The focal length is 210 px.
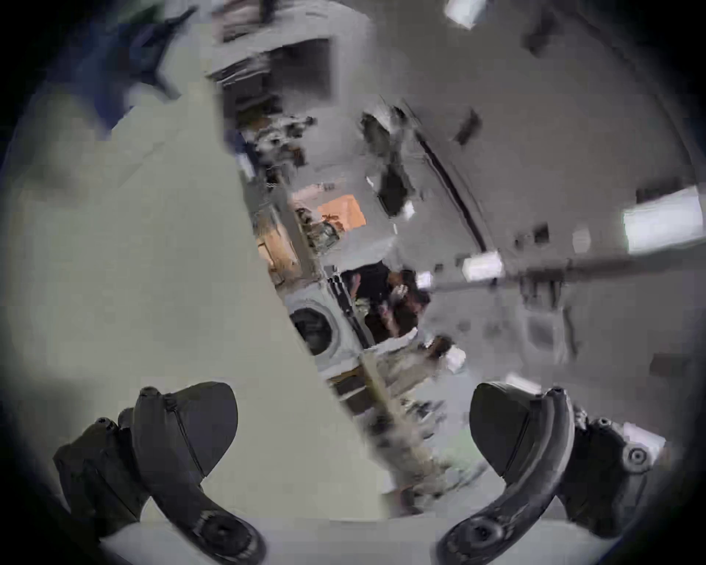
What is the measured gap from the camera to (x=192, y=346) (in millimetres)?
274

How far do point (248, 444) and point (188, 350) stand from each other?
19.0 cm

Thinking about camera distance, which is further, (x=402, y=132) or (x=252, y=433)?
(x=402, y=132)

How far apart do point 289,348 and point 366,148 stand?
273.23 inches

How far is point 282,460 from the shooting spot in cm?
30.3

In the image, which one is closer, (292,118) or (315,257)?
(315,257)

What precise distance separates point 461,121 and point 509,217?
2738mm

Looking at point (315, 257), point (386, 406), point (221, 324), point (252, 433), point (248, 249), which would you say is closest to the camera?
point (252, 433)

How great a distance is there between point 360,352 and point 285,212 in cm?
121.9

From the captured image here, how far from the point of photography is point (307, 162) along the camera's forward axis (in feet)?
18.139

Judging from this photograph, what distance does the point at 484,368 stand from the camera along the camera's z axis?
5689 millimetres

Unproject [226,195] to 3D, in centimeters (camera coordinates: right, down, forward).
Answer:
(-48.3, -33.3, 66.2)

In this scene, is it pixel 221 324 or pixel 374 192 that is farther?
pixel 374 192

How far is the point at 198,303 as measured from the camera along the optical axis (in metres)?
0.333

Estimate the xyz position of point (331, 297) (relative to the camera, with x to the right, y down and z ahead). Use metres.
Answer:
(-0.142, 0.100, 1.403)

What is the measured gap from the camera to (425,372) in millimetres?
1902

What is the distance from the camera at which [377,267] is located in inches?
85.47

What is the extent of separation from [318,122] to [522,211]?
545.8 centimetres

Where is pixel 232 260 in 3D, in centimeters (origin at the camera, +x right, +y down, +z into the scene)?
(-36.1, -6.4, 55.8)

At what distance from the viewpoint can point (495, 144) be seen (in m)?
3.362

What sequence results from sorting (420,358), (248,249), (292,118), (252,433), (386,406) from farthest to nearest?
1. (292,118)
2. (420,358)
3. (386,406)
4. (248,249)
5. (252,433)

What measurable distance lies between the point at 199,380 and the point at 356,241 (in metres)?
6.392

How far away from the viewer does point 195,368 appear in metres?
0.255
